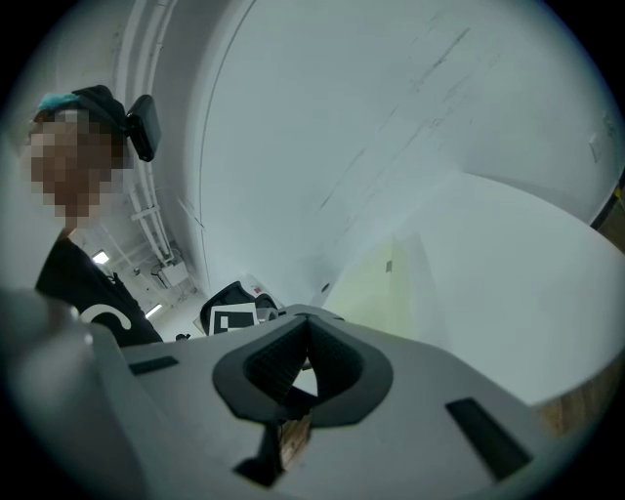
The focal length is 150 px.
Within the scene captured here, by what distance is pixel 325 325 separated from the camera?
0.092 m

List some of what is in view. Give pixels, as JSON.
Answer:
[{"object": "folder", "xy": [377, 279]}]

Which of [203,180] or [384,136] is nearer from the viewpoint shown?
[384,136]

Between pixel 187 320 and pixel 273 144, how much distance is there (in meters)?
5.373

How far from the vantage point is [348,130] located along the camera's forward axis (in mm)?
475

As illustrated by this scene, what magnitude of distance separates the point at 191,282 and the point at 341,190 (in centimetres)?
516.5

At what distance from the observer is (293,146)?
0.612 metres

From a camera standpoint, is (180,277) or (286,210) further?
(180,277)

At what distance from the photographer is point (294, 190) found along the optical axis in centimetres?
72.8

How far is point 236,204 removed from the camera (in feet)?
3.334

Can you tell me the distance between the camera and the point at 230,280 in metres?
1.897

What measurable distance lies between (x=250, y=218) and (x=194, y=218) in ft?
3.856

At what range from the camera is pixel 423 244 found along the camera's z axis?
33.0 centimetres

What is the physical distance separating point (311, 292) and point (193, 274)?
3878 mm

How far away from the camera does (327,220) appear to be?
2.363 ft

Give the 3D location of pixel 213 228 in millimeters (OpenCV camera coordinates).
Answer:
(-1062, -200, 1408)

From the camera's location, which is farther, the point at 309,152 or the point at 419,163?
the point at 309,152

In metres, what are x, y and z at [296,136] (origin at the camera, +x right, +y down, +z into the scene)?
(-0.073, -0.501, 0.578)
